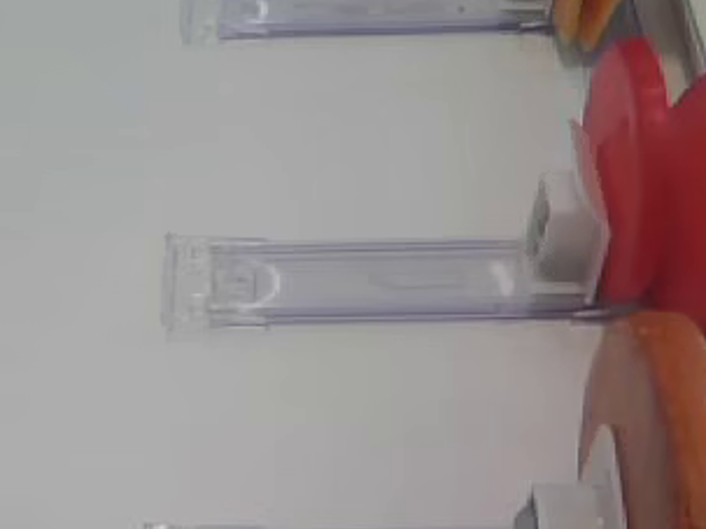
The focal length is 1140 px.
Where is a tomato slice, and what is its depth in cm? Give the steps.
Location: (627, 85)
Edge pixels: (624, 40), (629, 301)
Size in pixels = √((629 − 624)² + (301 − 40)²) = 261 px
Real size ≈ 8.0 cm
Distance = focal length × real size / size in pixels = 1140 × 8.0 / 261 = 34.9 cm
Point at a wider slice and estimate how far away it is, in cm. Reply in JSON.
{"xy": [658, 385], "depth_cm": 26.1}
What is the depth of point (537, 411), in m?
0.367
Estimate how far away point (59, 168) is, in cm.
43.6
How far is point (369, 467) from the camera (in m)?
0.357
